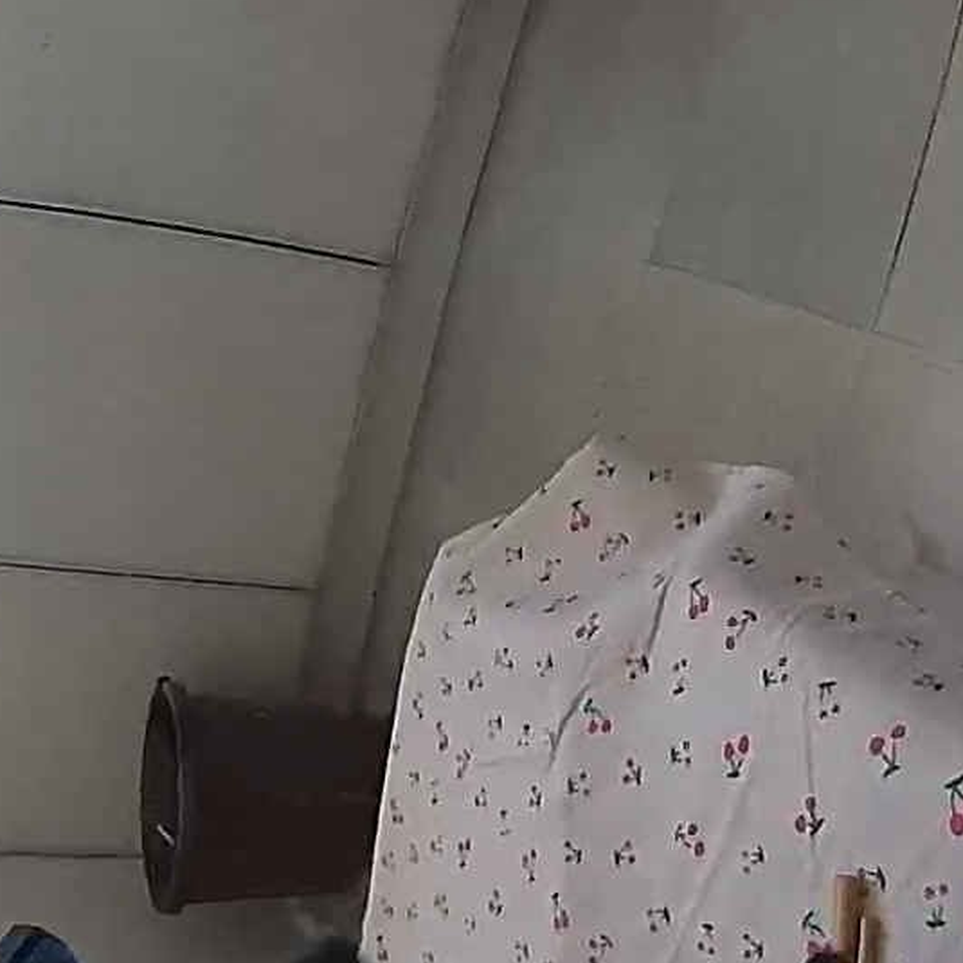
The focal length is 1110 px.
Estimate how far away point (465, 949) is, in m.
0.563
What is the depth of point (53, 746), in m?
1.281
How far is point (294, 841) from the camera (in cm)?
115.2
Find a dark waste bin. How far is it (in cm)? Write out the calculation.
Position in the image: (254, 800)
Endpoints: (240, 897), (273, 704)
Size in the image = √((273 - 240)² + (897 - 704)²) = 196 px
True size ≈ 21.4 cm
Depth = focal length · true size / size in the image = 1110 · 21.4 / 196 = 121.2 cm
